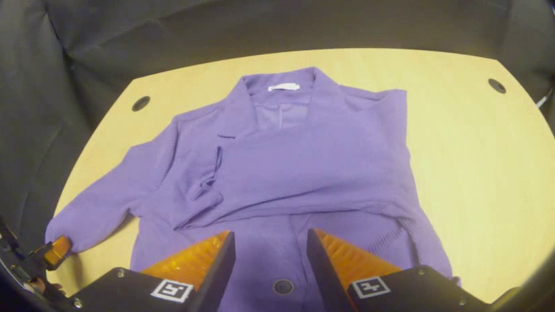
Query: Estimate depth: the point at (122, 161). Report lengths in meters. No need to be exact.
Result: 0.33 meters
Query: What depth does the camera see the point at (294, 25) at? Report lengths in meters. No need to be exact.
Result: 0.39 meters
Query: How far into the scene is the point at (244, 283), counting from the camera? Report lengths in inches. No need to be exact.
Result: 8 inches
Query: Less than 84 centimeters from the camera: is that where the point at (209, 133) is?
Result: yep
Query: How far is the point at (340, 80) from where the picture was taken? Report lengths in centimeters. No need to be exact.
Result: 37 centimeters
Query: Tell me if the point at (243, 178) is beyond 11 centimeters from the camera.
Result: yep
